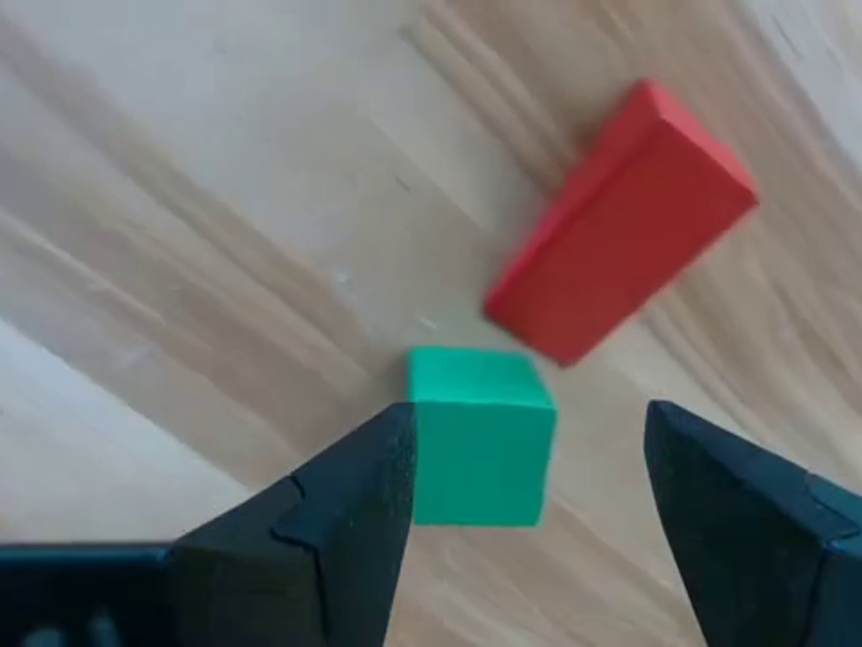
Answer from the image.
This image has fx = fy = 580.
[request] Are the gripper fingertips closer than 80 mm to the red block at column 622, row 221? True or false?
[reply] True.
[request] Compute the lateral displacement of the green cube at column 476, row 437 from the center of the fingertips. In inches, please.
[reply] 0.5 in left to line up with the green cube at column 476, row 437.
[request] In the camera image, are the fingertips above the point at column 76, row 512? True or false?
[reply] True.
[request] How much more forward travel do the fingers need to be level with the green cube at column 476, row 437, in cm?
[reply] Looks like 0.8 cm.
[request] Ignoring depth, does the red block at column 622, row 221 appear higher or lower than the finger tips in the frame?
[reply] The red block at column 622, row 221 is higher in the frame.
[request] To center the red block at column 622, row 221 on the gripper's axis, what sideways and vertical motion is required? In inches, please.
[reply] To line the gripper up with the red block at column 622, row 221 in its own frame, it should move 0.7 in right and 1.3 in up.
